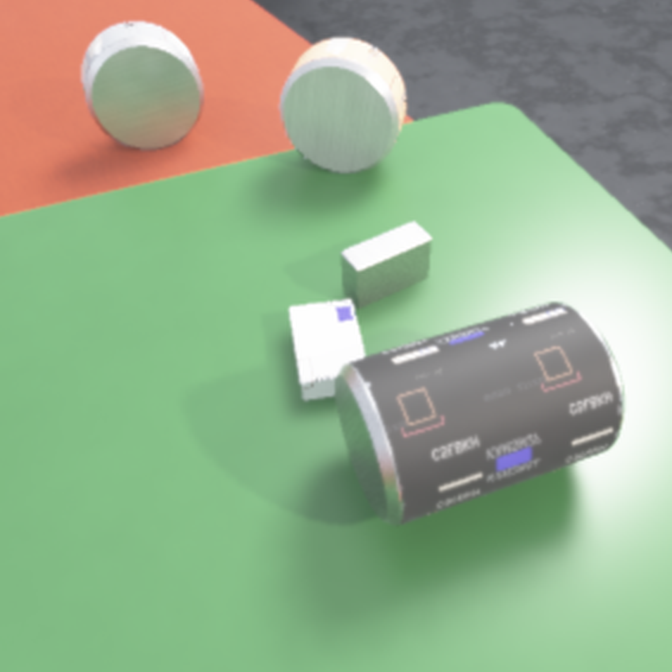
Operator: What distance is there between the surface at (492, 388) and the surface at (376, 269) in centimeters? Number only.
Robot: 13.9
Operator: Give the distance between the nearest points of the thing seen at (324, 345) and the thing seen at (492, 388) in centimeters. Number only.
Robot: 2.2
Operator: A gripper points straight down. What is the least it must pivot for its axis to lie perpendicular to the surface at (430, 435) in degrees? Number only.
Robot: 39
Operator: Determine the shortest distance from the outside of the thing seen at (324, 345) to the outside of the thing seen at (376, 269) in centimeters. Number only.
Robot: 0.8
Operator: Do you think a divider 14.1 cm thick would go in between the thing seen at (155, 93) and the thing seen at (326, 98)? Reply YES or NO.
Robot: NO
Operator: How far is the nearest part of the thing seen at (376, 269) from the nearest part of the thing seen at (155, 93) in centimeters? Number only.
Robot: 21.0
